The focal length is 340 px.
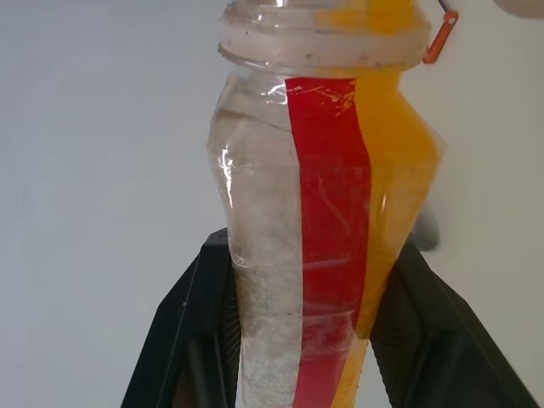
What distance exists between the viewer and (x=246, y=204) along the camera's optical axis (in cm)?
6.2

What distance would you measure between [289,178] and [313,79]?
0.017 meters

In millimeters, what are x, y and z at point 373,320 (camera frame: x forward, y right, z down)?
(79, 23, 27)

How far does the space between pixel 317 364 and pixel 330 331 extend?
0.035 feet

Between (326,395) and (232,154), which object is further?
(326,395)

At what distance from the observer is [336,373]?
0.273ft

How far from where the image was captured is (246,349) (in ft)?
0.272

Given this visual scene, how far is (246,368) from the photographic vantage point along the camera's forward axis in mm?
87

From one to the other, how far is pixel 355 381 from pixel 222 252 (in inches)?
2.01

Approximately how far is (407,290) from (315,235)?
0.069ft

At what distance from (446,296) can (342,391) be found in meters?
0.042

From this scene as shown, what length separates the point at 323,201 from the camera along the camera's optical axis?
0.059 m

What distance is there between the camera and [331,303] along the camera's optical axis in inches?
2.80

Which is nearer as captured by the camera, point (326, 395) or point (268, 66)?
point (268, 66)

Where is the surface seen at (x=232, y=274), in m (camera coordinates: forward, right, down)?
(0.072, -0.009, 0.015)

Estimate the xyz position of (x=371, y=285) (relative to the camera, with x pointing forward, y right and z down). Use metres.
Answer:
(0.069, 0.020, 0.017)

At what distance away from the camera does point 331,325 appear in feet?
0.246

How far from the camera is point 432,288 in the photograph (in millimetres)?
65

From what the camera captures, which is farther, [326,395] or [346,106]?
[326,395]

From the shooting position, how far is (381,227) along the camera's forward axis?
0.061m
